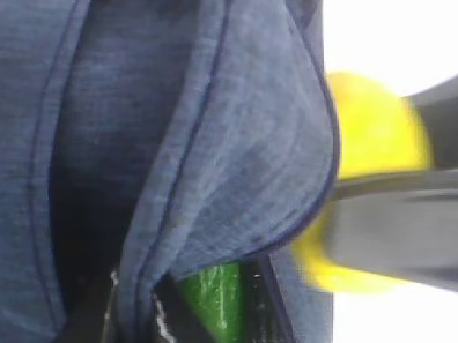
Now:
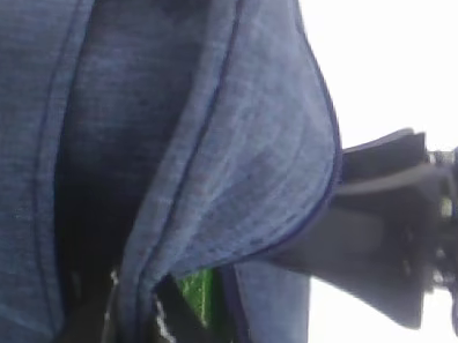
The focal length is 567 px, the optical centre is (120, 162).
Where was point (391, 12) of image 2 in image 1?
[418, 18]
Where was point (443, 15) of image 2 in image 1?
out of view
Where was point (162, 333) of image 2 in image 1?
on the gripper
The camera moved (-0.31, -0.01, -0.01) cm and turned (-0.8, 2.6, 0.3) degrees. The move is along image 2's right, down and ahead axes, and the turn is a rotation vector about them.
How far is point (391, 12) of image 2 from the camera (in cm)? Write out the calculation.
Same point in image 1: (418, 18)
Lens distortion: small
Corrected for the turn = (418, 18) rotated by (0.8, -2.6, -0.3) degrees = (386, 11)
Parallax in x = 386 - 391 = -5 px, too small to triangulate
Depth by eye ~ 40.1 cm
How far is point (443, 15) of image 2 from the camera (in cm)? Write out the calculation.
Same point in image 1: out of view, so can't triangulate
Depth by eye ~ 42.7 cm
